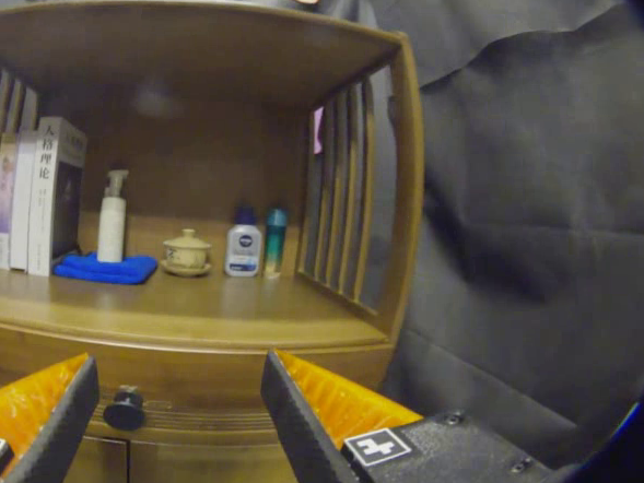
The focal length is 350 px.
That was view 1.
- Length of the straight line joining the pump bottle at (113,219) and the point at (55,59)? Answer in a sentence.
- Going straight from the pump bottle at (113,219) to the point at (55,59) covers 32.5 centimeters.
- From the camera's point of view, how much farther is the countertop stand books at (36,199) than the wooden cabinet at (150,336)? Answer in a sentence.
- The camera's distance to the countertop stand books at (36,199) is greater than its distance to the wooden cabinet at (150,336) by 8.0 centimeters.
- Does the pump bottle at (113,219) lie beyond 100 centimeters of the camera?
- No.
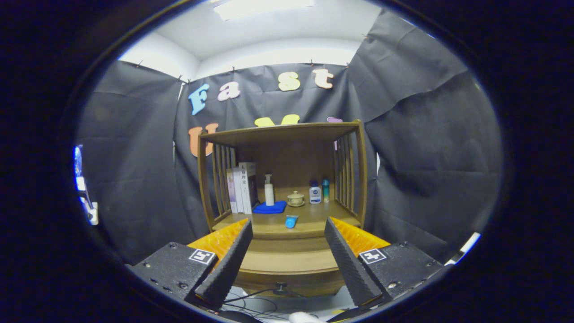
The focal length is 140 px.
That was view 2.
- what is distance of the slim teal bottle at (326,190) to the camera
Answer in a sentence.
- In this image, the depth of the slim teal bottle at (326,190) is roughly 73.5 centimeters.
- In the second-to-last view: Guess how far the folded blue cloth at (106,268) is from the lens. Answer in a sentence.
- From where the picture was taken, the folded blue cloth at (106,268) is about 43.3 centimeters away.
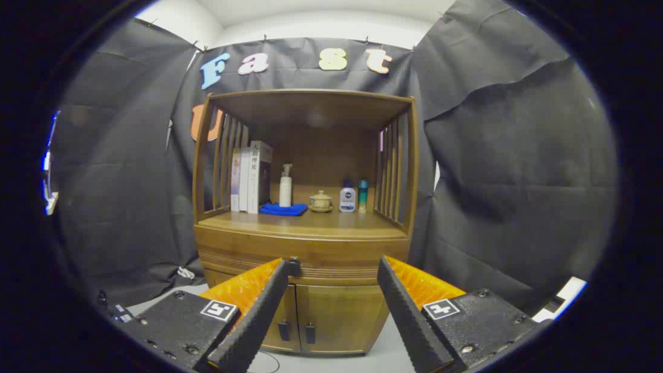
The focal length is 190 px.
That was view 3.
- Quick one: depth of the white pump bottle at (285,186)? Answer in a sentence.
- In camera coordinates, the white pump bottle at (285,186) has a depth of 72.0 centimeters.
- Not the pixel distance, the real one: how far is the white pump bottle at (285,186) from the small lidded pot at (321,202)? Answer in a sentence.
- The vector from the white pump bottle at (285,186) to the small lidded pot at (321,202) has a length of 15.0 centimeters.
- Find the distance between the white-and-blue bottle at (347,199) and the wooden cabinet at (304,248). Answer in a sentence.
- The distance from the white-and-blue bottle at (347,199) to the wooden cabinet at (304,248) is 35.5 centimeters.
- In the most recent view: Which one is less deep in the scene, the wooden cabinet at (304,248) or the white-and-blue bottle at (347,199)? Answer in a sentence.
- Of the wooden cabinet at (304,248) and the white-and-blue bottle at (347,199), nearest the camera position is the wooden cabinet.
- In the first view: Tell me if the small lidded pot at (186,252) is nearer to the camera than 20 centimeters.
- No.
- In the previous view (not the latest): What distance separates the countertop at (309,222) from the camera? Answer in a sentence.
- The countertop at (309,222) lies at roughly 49.8 centimeters from the camera.
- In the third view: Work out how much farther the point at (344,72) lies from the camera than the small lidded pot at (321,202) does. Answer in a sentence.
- The depth of the point at (344,72) minus the depth of the small lidded pot at (321,202) comes out to 42.2 centimeters.
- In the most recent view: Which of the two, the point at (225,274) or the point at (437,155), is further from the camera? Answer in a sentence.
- Comparing how far the point at (225,274) and the point at (437,155) are from the camera, the farther is the point at (437,155).
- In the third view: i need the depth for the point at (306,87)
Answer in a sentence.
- The camera sees the point at (306,87) at a depth of 110.3 centimeters.
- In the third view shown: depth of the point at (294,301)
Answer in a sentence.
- The depth of the point at (294,301) is 43.3 centimeters.
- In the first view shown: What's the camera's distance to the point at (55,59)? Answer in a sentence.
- The point at (55,59) is at a depth of 32.8 centimeters.
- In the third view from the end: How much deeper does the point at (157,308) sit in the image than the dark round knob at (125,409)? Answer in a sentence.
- The depth of the point at (157,308) minus the depth of the dark round knob at (125,409) comes out to 11.9 centimeters.
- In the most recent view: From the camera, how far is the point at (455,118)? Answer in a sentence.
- The camera is separated from the point at (455,118) by 77.4 centimeters.
